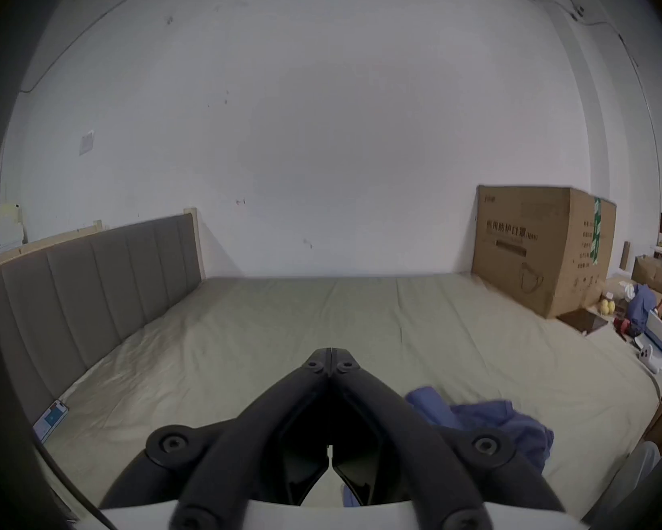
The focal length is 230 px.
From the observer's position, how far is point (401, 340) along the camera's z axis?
0.604m

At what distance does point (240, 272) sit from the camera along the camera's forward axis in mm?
1149

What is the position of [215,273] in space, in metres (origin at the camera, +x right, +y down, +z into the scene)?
(-0.633, 0.053, 1.148)

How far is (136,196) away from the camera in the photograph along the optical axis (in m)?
1.005

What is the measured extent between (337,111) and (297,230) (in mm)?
620

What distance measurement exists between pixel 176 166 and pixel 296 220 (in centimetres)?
75.0

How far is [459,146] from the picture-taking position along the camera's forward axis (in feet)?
3.190

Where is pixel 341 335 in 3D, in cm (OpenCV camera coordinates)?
(2.9, 20.6, 64.7)

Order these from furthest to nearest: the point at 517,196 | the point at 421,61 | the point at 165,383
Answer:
the point at 421,61 > the point at 517,196 > the point at 165,383

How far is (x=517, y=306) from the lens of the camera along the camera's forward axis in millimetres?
715

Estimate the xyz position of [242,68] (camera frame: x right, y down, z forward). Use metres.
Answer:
(-0.472, -1.026, 0.834)

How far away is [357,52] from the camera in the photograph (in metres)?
0.823

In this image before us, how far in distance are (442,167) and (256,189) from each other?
94.8cm

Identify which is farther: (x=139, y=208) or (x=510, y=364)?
(x=139, y=208)

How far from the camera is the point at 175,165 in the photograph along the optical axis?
0.972 metres

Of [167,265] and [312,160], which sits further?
[312,160]

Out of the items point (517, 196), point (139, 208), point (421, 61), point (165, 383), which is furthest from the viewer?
point (139, 208)

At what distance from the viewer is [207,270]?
44.97 inches

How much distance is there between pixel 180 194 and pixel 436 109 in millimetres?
1439

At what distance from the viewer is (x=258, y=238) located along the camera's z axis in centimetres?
110.1

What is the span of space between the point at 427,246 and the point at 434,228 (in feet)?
0.339

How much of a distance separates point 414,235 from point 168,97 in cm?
162.1

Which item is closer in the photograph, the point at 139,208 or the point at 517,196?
the point at 517,196
